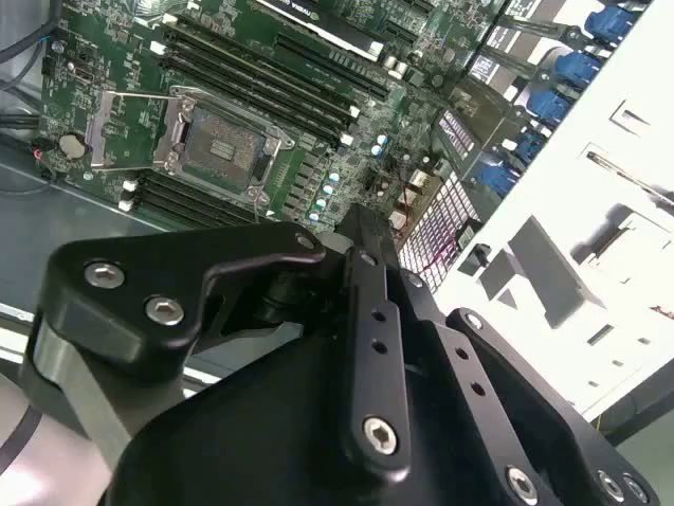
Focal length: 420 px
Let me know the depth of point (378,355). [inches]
3.1
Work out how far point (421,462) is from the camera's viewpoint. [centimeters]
7.0
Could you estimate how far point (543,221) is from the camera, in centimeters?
38.3
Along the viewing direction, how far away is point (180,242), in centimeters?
8.8
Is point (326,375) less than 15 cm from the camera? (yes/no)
Yes
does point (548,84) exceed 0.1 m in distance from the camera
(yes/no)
Yes
